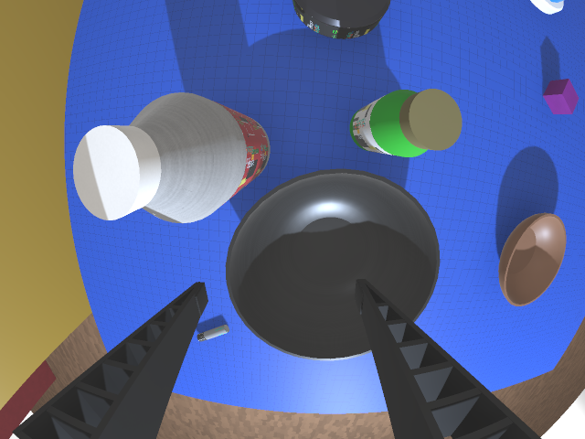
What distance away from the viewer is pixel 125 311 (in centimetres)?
29.6

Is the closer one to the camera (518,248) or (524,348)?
(518,248)

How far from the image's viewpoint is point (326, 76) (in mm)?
212

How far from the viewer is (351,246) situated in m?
0.252

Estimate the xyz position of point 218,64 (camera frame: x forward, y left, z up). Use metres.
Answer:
(0.210, 0.068, 0.143)

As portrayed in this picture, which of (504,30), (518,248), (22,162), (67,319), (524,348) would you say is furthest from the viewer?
(67,319)

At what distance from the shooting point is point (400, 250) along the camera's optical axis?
0.231 meters

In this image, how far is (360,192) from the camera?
0.218m

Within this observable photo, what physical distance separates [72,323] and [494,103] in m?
0.821

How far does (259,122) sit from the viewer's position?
0.741ft

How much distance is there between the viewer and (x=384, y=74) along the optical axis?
0.208 metres

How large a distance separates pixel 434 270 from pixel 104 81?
376 millimetres

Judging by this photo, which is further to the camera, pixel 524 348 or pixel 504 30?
pixel 524 348

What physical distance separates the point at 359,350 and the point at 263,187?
176 mm

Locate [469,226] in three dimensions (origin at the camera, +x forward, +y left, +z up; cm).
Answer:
(24.6, -19.4, -0.8)

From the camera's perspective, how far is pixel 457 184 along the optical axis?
23.4cm

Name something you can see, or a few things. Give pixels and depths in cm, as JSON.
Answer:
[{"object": "bottle", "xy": [186, 157], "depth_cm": 9.2}, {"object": "block", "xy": [560, 98], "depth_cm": 16.9}, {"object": "battery", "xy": [213, 333], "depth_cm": 28.4}, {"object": "bowl", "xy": [324, 258], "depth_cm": 25.7}]

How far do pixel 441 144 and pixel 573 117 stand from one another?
344mm
